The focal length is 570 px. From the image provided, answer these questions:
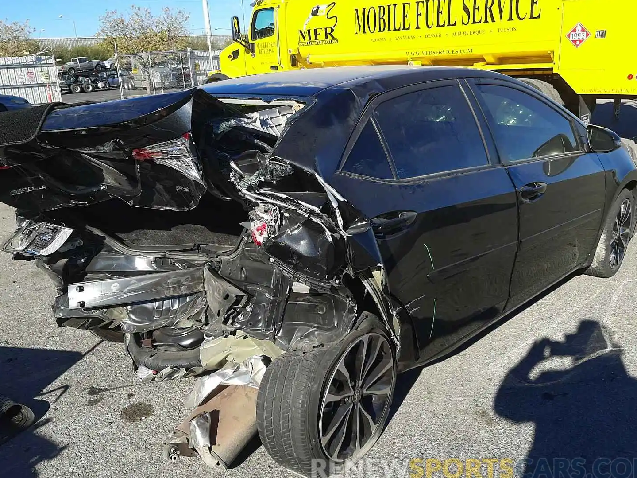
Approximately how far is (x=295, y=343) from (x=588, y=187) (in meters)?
2.52

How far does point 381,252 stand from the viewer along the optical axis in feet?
8.23

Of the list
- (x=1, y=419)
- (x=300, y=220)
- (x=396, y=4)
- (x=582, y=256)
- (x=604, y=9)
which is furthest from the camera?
(x=396, y=4)

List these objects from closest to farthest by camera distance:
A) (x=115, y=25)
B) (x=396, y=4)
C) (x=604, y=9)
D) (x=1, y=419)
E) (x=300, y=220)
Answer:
(x=300, y=220)
(x=1, y=419)
(x=604, y=9)
(x=396, y=4)
(x=115, y=25)

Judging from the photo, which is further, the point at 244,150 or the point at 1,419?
the point at 1,419

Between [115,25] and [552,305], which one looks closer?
[552,305]

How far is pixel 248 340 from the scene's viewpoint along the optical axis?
3054mm

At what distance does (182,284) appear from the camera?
3012mm

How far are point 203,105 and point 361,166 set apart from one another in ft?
2.46

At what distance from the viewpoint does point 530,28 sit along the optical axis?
9.45 m

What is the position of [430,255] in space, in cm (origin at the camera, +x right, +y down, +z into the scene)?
(54, 8, 275)

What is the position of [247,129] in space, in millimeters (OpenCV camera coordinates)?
(-327, -502, 2606)

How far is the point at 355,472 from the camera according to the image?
2710 mm

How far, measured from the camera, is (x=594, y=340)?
3.74 m

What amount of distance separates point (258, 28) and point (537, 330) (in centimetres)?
1245

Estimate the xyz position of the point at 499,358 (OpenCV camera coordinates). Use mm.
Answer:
(1133, 746, 3570)

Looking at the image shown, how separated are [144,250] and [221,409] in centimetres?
100

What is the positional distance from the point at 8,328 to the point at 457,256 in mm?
3395

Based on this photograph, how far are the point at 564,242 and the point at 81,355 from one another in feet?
10.9

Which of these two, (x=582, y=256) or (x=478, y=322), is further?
(x=582, y=256)

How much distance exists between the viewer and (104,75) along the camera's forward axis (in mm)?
36108

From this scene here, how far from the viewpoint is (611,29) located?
28.9 feet

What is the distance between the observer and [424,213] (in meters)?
2.71
